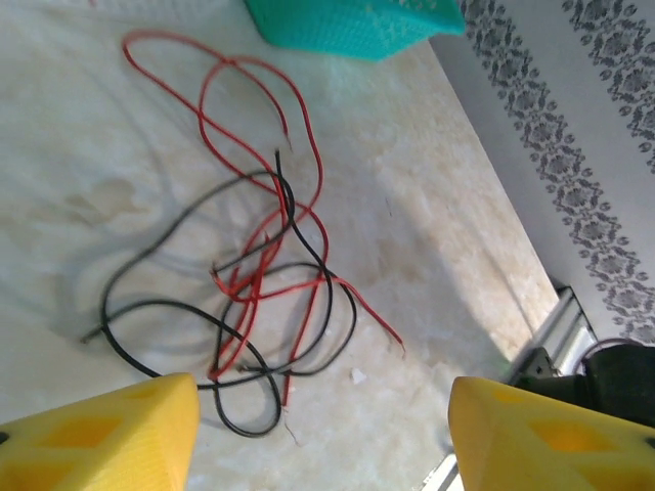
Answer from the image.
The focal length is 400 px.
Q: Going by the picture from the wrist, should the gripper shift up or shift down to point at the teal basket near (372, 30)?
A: up
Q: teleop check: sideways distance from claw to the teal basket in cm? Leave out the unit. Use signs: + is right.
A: 4.8
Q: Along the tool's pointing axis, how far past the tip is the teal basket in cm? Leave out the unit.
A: 38.8
